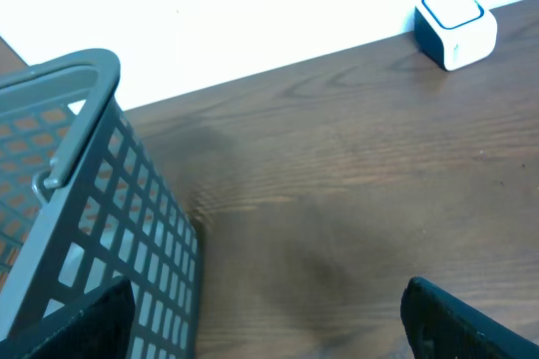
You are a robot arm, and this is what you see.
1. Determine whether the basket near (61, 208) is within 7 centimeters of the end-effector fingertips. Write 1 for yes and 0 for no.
0
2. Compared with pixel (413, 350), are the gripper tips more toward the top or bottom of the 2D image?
top
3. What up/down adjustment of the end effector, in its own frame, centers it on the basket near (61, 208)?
2.1 centimeters down
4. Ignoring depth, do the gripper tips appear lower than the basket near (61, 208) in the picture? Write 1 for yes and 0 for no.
1
